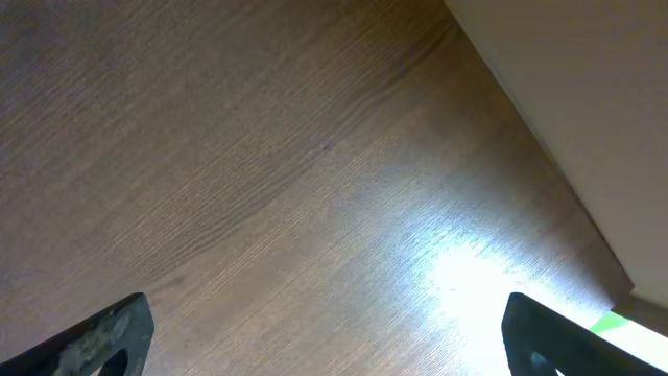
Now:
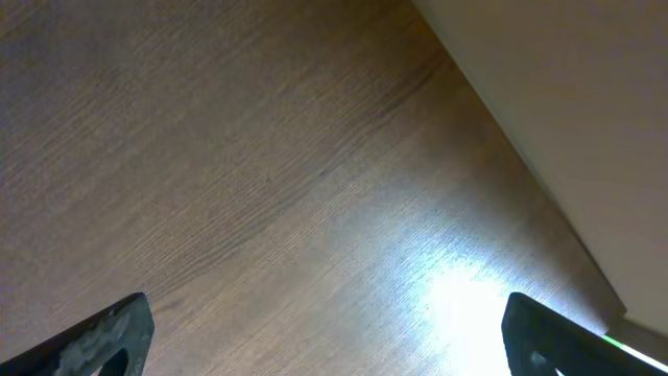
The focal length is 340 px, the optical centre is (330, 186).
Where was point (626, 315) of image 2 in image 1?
[633, 291]
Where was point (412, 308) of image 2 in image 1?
[417, 284]
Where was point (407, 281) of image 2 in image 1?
[412, 257]
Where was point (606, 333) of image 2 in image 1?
[612, 309]
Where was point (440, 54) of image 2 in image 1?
[448, 22]
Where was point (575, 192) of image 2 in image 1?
[586, 165]
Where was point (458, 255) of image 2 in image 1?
[464, 231]
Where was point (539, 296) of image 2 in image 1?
[545, 272]
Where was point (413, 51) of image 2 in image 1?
[420, 19]
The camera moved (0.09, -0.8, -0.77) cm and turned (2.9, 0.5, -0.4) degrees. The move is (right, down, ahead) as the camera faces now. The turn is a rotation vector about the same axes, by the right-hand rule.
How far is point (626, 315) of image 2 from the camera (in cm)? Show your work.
In image 1: (633, 291)
Lens distortion: small
Corrected for the turn = (633, 291) rotated by (-2.9, -0.5, 0.4) degrees = (632, 311)
Parallax in x = 632 − 626 = 6 px, too small to triangulate
Depth ≈ 41.8 cm
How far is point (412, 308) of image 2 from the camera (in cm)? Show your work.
In image 1: (417, 284)
Lens distortion: small
Corrected for the turn = (417, 284) rotated by (-2.9, -0.5, 0.4) degrees = (414, 303)
Parallax in y = 303 − 308 = -5 px, too small to triangulate
Depth ≈ 37.4 cm
